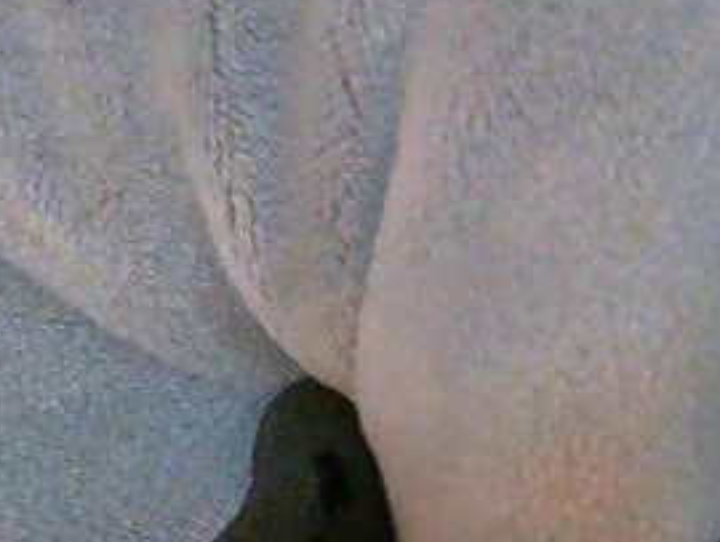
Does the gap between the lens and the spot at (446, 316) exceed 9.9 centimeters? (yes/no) no
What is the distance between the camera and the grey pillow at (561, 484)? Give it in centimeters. 6.1 centimeters
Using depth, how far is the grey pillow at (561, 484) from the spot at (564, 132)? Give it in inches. 0.8 inches
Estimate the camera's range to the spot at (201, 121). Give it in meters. 0.078 meters
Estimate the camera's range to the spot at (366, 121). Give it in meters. 0.069 meters
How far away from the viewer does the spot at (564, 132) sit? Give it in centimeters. 6.1 centimeters
